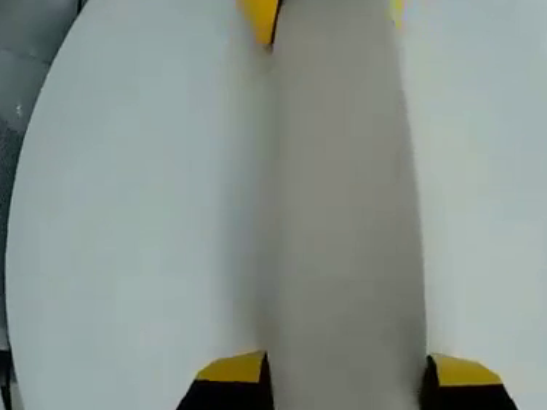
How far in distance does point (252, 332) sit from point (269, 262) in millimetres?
32

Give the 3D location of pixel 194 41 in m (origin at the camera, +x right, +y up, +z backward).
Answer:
(-0.058, 0.107, -0.180)

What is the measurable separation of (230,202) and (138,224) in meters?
0.054

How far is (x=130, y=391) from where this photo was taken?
0.132m

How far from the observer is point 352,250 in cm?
9.3

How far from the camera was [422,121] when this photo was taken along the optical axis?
0.136 metres

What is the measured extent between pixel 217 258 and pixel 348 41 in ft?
0.363

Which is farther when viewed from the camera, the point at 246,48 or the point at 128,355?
the point at 246,48

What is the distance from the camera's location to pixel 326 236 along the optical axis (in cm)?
9.7

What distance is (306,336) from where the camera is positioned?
9.2 centimetres

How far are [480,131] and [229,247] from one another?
138mm

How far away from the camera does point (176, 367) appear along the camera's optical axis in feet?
0.428

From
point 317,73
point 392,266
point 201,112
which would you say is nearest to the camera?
point 392,266

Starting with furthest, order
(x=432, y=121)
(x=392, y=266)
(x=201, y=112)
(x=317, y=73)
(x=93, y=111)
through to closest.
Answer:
1. (x=93, y=111)
2. (x=201, y=112)
3. (x=432, y=121)
4. (x=317, y=73)
5. (x=392, y=266)

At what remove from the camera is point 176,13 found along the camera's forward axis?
19.4 cm

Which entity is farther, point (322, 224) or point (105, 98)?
point (105, 98)

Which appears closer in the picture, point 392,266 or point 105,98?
point 392,266

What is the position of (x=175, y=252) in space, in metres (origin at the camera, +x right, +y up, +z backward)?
(-0.049, -0.022, -0.144)

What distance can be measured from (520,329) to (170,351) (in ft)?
0.556

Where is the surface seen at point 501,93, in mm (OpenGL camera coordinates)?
(125, 67, -132)

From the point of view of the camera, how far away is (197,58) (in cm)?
17.4

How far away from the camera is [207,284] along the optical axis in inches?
5.39

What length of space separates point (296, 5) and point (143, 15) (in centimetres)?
15.6
